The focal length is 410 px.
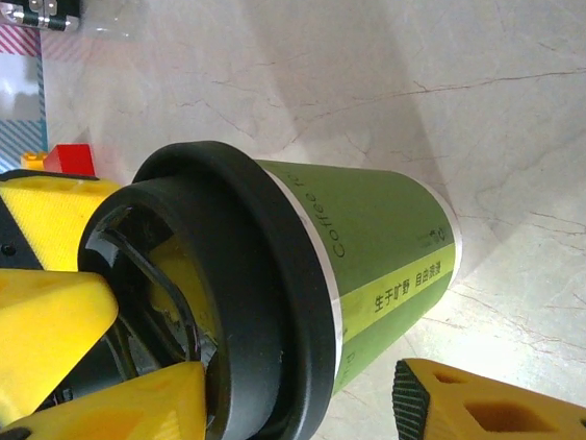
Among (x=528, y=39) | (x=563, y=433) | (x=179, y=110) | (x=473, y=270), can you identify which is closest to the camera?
(x=563, y=433)

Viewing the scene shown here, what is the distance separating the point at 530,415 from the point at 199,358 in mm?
65

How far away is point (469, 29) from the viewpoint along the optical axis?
0.155m

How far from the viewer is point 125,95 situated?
0.367 metres

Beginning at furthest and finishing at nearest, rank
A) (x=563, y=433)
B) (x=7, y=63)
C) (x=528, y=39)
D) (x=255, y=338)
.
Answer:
(x=7, y=63), (x=528, y=39), (x=255, y=338), (x=563, y=433)

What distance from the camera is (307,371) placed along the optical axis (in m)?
0.082

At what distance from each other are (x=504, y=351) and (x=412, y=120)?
0.337 ft

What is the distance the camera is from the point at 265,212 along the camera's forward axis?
0.285 feet

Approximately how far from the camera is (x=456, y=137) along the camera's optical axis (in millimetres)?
164

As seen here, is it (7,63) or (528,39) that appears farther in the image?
(7,63)

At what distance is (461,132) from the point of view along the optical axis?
0.534 ft

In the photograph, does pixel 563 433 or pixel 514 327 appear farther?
pixel 514 327

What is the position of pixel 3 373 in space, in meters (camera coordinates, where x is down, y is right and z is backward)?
(0.037, -0.069, -0.097)

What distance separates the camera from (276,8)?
0.225 m

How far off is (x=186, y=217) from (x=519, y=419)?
7.2cm

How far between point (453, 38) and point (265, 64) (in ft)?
0.363

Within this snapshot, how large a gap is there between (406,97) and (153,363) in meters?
0.143

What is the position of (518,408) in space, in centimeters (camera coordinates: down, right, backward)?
(3.2, 3.8, -6.8)

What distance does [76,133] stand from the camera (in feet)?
1.532

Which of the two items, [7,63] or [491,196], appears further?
[7,63]

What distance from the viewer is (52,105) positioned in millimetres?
513

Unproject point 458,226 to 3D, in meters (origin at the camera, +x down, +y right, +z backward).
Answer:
(0.003, 0.068, -0.167)

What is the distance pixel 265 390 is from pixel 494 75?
0.452 ft
